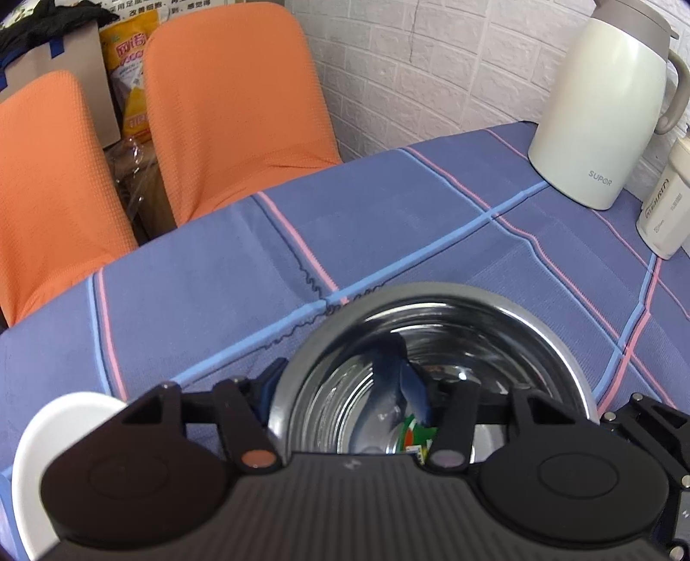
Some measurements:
### please estimate depth for pixel (x=529, y=249)
(1) 9 in
(2) 20 in
(3) 2 in
(4) 4 in
(1)

### How much distance separates the camera from pixel (x=615, y=230)?
(1) 2 in
(2) 23 in
(3) 11 in
(4) 5 in
(3)

### How far off is pixel (x=410, y=106) from whoever took this picture?
(1) 13 in
(2) 24 in
(2)

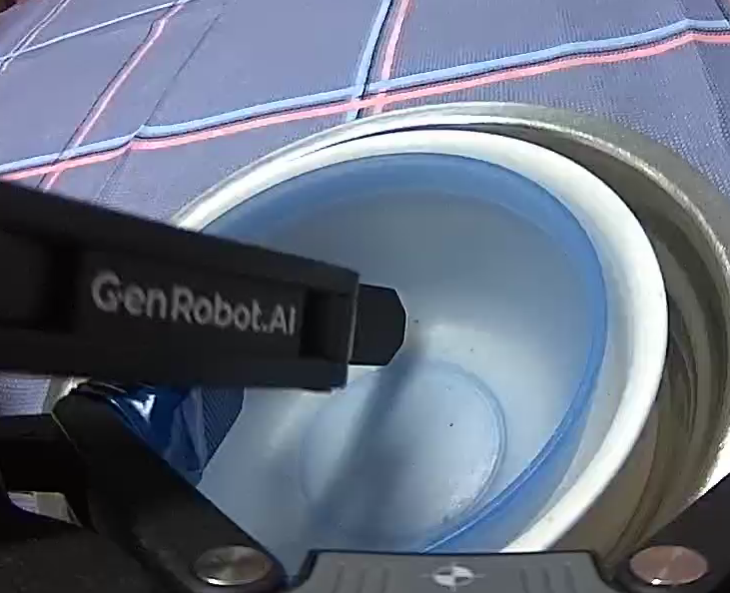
### please estimate depth for pixel (x=388, y=328)
(1) 12 in
(2) 6 in
(2)

### How much distance separates the camera from pixel (x=11, y=96)?
(1) 17 in
(2) 9 in
(1)

### How far off is pixel (x=169, y=93) from whoever took this picture?
(1) 35 in
(2) 13 in
(3) 57 in
(4) 22 in
(2)

